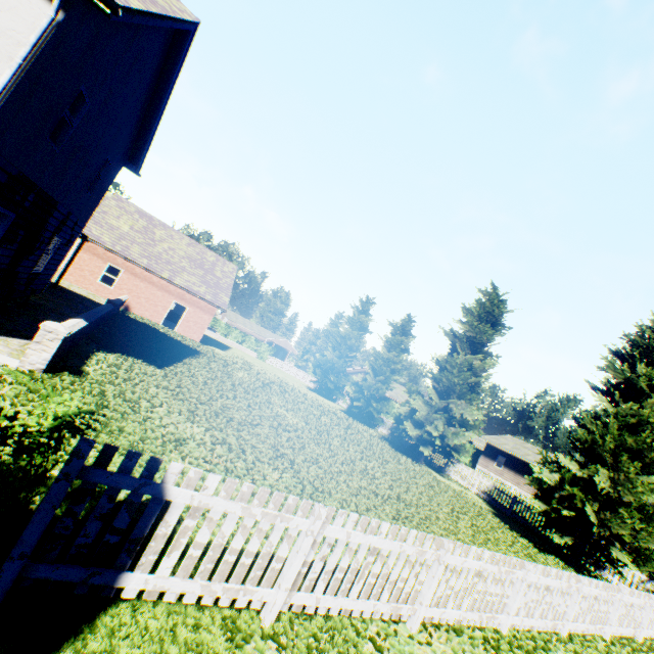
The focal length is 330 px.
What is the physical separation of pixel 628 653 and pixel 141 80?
21.5 m

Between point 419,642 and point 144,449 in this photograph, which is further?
point 144,449

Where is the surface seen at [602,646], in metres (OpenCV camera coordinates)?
(6.23, 7.22, 7.39)

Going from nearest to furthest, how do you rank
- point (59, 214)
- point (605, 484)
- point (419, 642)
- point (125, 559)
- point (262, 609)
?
point (125, 559)
point (262, 609)
point (419, 642)
point (59, 214)
point (605, 484)

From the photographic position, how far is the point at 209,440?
7.74 meters

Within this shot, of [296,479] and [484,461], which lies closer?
[296,479]

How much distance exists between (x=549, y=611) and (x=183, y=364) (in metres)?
14.3

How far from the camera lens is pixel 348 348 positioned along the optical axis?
1422 inches

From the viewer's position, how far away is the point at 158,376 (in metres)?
10.8

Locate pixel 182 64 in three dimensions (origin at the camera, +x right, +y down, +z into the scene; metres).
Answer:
(-5.40, -9.79, 12.22)

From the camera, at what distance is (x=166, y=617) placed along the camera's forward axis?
3070 mm

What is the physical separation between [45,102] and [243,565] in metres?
9.50

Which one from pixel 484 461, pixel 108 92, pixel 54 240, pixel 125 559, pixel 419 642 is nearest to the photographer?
pixel 125 559

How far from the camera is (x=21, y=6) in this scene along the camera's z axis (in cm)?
576

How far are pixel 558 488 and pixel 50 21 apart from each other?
21.5m

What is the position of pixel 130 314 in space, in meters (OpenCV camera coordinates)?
(-13.15, -0.85, 21.86)

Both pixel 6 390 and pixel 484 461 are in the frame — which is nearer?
pixel 6 390

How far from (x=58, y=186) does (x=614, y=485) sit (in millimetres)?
22907

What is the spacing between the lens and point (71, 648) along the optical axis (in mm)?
2488

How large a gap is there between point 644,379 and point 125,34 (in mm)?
22108

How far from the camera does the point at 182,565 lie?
3.13 meters

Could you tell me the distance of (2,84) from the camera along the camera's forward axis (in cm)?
567

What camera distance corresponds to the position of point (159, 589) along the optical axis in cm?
302
